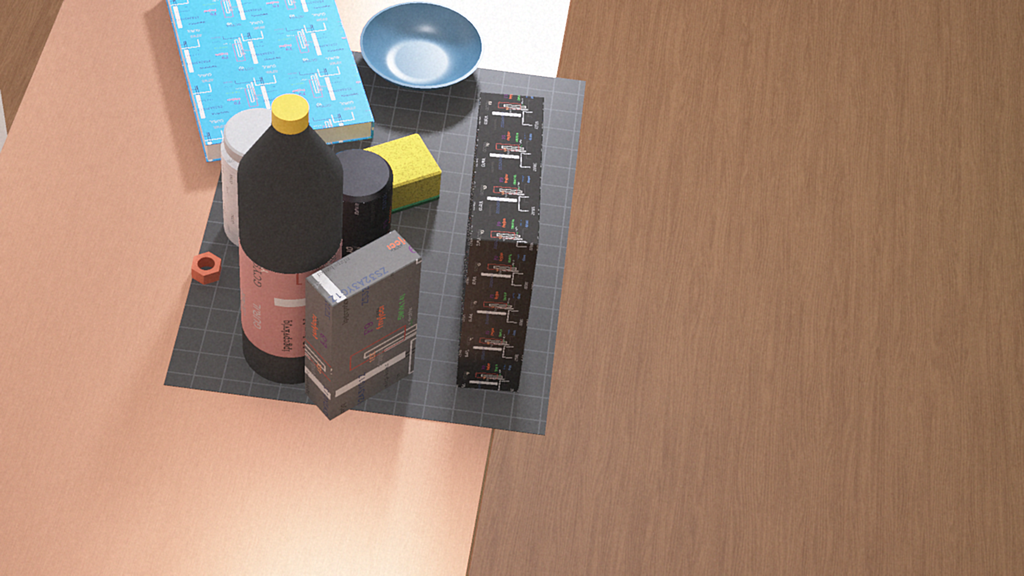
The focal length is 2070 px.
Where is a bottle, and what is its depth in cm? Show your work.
Position in the image: (284, 235)
Edges: (239, 239), (341, 239)
Apparent size = 341 − 239 = 102 px
Physical size ≈ 8.6 cm
Distance = focal length × physical size / apparent size = 2070 × 8.6 / 102 = 174.5 cm
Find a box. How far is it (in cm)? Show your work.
Position in the image: (500, 241)
Edges: (489, 389), (514, 95)
Apparent size = √((514 − 489)² + (389 − 95)²) = 295 px
Physical size ≈ 26.7 cm
Distance = focal length × physical size / apparent size = 2070 × 26.7 / 295 = 187.4 cm
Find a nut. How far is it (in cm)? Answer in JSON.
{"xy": [205, 262], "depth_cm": 194.2}
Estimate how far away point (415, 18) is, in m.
2.164
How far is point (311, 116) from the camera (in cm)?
204.8
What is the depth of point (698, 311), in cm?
287.1
